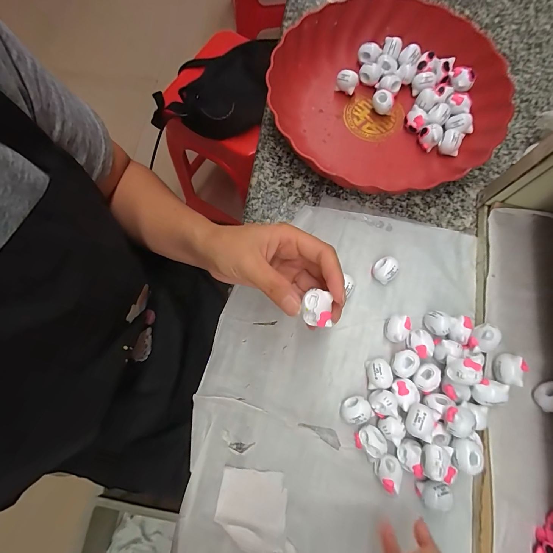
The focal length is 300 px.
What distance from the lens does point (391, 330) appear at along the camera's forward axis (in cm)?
27.4

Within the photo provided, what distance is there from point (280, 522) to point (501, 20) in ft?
2.05

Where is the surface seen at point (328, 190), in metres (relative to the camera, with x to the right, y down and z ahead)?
(0.057, -0.095, 0.333)

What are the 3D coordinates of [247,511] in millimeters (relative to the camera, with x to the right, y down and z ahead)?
(-24, 194, 249)

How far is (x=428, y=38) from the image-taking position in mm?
346

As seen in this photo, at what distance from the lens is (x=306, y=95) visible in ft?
1.20

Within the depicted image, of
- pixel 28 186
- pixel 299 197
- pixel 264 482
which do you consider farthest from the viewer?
pixel 299 197

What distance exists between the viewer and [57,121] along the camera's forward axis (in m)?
0.23

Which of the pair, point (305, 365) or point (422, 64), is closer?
point (305, 365)

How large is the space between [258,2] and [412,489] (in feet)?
6.06

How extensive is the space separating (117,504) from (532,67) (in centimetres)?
117.4

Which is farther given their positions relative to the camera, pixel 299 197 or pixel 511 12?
pixel 511 12

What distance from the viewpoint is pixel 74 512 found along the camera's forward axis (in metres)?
0.74

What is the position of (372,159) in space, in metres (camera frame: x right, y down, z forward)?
(0.109, -0.132, 0.340)

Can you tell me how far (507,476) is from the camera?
24.4 centimetres

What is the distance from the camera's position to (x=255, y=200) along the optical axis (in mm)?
333

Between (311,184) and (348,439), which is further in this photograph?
(311,184)

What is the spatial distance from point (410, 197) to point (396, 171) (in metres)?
0.03

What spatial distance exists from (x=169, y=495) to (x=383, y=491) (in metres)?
0.28

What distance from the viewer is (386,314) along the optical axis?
0.29m

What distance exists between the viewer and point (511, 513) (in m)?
0.24

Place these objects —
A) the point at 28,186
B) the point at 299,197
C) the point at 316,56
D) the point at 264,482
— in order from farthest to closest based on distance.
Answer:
the point at 316,56, the point at 299,197, the point at 264,482, the point at 28,186

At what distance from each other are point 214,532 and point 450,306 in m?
0.29
